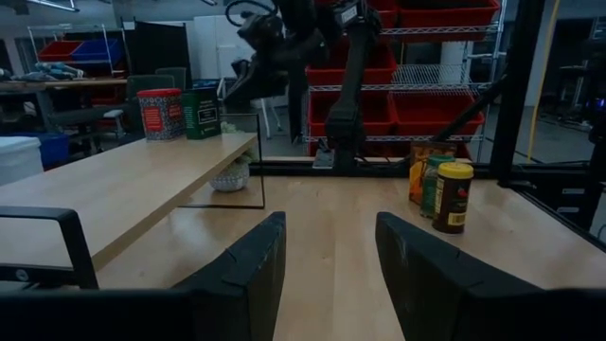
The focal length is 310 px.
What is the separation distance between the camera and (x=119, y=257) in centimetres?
45.9

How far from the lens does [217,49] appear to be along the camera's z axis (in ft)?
14.559

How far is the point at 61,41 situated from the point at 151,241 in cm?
453.8

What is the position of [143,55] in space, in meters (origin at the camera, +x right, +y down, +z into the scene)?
(-1.697, -1.240, 3.193)

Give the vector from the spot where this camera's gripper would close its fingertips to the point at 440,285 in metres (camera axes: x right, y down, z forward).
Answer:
(0.019, 0.005, -0.044)

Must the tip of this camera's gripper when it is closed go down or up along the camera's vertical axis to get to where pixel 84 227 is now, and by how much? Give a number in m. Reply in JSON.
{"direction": "down", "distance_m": 0.021}

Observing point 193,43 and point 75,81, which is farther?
point 193,43

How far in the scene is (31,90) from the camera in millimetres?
3006

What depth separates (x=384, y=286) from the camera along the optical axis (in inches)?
14.91

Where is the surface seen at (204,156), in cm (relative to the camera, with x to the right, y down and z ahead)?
(-13.5, -2.3, 41.3)

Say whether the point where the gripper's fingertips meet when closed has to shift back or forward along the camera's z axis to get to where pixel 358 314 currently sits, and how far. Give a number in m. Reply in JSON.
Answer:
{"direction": "forward", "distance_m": 0.226}

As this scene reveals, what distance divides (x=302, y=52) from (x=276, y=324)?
0.402 m

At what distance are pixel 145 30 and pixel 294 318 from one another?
365.8cm

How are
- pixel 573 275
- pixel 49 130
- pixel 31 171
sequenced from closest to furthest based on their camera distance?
pixel 573 275 → pixel 31 171 → pixel 49 130

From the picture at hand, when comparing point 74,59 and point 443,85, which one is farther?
point 74,59

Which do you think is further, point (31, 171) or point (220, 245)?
point (31, 171)

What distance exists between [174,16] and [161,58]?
1.420m

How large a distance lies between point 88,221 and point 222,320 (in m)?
0.244

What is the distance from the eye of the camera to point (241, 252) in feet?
0.242

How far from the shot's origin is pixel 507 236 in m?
0.484

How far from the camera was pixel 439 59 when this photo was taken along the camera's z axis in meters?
2.529

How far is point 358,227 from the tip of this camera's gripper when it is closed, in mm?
429

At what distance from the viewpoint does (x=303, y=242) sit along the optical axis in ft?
1.591

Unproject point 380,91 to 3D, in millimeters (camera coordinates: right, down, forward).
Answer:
(508, -554, 2069)

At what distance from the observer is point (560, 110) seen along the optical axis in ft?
14.938

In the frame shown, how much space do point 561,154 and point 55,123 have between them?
5.346m

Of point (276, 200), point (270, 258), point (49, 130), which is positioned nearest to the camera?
point (270, 258)
